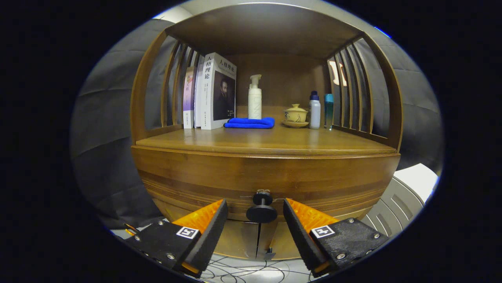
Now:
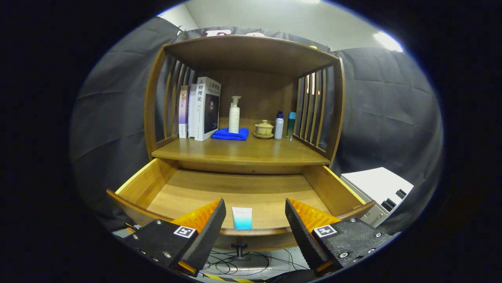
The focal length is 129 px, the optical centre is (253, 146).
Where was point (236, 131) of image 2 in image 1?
[258, 117]
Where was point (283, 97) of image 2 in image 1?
[313, 80]
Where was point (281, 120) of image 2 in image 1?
[316, 102]
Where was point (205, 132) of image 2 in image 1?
[215, 118]
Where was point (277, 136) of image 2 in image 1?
[313, 123]
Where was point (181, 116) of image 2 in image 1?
[186, 102]
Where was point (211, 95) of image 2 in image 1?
[224, 75]
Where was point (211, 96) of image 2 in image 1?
[224, 76]
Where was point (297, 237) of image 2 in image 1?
on the gripper
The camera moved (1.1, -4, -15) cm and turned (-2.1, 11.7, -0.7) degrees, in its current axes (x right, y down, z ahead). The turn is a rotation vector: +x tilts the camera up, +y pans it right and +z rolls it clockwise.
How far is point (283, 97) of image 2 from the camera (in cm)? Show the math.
Match in image 1: (313, 80)
Lens distortion: too large to triangulate
Estimated depth ≈ 60.7 cm
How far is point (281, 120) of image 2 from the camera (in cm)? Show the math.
Match in image 1: (316, 102)
Lens distortion: too large to triangulate
Estimated depth ≈ 52.5 cm
